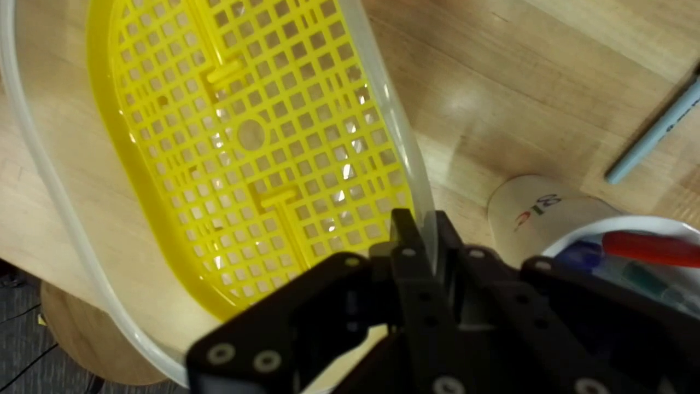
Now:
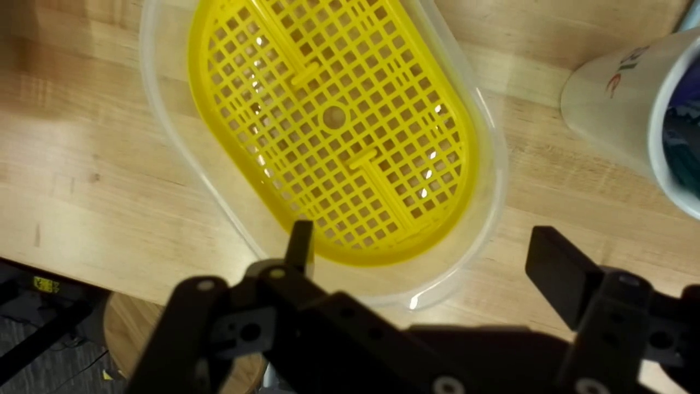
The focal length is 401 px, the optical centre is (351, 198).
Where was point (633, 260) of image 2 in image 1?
hidden
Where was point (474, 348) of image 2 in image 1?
on the gripper
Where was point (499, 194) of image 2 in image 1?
hidden
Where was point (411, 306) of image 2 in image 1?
hidden
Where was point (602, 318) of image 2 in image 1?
on the gripper
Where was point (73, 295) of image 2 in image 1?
hidden
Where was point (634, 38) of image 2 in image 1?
[572, 167]
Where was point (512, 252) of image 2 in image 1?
hidden
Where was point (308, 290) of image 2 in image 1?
on the gripper
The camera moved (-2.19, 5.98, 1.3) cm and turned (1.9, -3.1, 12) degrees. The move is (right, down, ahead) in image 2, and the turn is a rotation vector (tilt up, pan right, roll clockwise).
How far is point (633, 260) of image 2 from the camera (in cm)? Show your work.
Same point in image 1: hidden, so can't triangulate
Estimated depth ≈ 30.8 cm
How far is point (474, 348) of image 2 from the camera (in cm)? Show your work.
Same point in image 1: it moves with the camera, so can't triangulate
Estimated depth ≈ 9.1 cm
